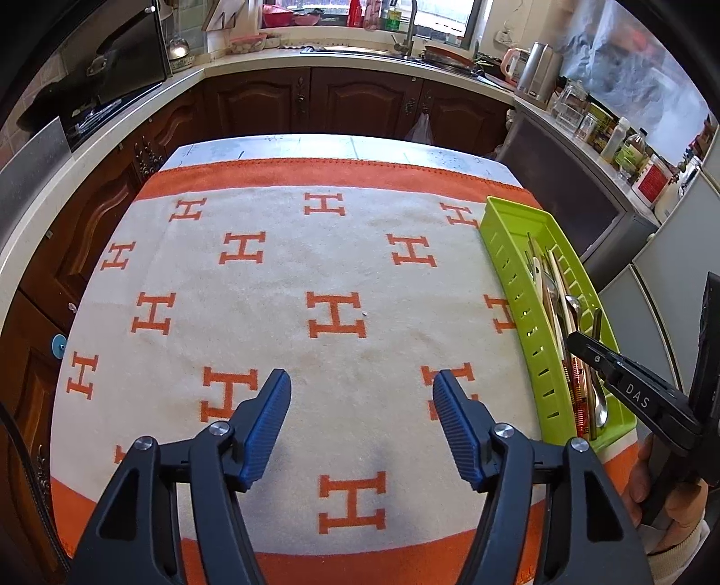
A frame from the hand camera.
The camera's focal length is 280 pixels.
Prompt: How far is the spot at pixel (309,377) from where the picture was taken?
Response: approx. 19.9 centimetres

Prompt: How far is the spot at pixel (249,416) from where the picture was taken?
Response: approx. 7.9 centimetres

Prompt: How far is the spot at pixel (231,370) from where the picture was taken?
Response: approx. 19.3 centimetres

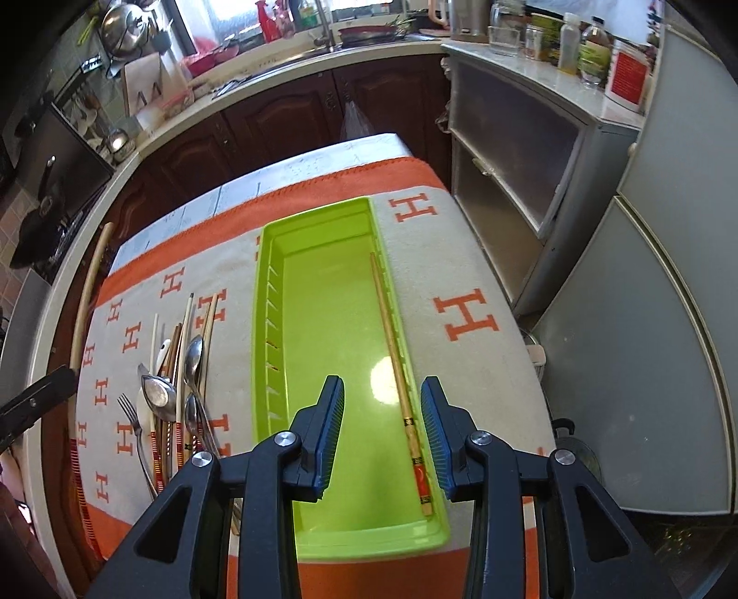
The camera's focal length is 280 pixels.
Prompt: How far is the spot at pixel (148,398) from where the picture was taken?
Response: approx. 22.2 centimetres

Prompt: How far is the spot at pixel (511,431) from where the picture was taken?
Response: approx. 19.1 centimetres

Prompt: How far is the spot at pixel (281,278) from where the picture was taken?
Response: approx. 28.3 centimetres

